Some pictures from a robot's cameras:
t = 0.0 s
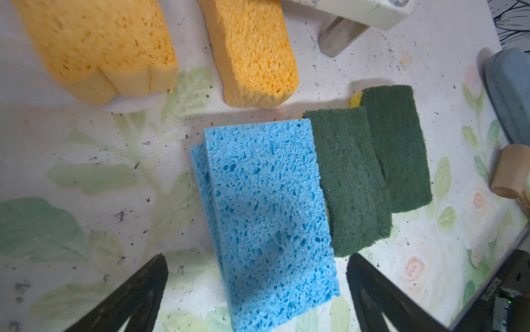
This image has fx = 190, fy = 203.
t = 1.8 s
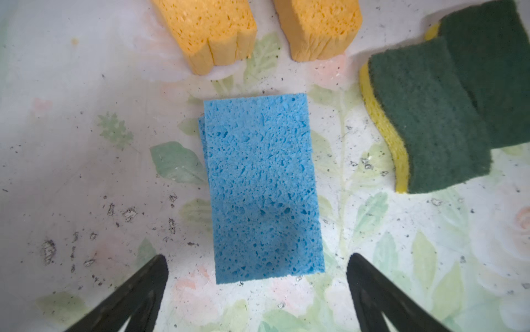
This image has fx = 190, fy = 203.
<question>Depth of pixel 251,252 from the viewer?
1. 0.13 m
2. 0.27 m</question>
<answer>1</answer>
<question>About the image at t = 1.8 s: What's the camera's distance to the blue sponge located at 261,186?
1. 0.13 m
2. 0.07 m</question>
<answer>1</answer>
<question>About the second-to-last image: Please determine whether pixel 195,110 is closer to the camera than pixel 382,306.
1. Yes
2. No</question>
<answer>2</answer>
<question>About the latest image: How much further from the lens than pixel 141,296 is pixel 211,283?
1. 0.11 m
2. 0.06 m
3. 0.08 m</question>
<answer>3</answer>
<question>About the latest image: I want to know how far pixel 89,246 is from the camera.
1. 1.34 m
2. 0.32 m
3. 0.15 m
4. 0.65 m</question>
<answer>3</answer>
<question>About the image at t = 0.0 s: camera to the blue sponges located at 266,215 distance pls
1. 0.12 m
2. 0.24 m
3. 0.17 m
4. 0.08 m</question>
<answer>1</answer>
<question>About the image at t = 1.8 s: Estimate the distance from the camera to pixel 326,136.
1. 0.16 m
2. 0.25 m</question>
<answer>1</answer>
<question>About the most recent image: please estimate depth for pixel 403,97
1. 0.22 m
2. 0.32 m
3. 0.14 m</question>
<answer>3</answer>
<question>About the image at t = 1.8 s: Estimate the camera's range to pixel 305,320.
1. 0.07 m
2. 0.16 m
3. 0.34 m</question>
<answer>2</answer>
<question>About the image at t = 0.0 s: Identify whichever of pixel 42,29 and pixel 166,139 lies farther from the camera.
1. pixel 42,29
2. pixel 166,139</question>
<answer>2</answer>
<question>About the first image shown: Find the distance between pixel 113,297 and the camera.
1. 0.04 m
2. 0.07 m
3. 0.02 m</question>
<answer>2</answer>
